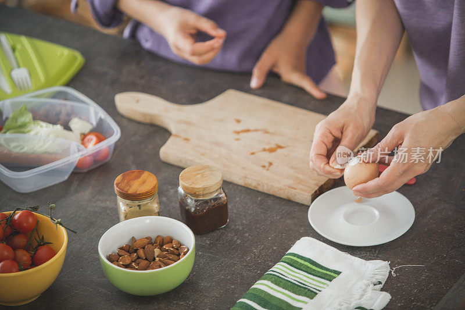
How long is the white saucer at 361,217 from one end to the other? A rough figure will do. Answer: About 0.16 meters.
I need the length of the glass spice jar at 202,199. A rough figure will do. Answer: I'd put the glass spice jar at 202,199 at 0.10 meters.
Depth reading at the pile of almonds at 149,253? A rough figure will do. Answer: Roughly 0.99 meters.
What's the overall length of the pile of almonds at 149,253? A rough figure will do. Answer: That's around 0.11 meters.
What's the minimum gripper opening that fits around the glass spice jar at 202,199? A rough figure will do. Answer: About 0.07 meters, judging by the image.
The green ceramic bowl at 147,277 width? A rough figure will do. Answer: Best guess: 0.12 meters.
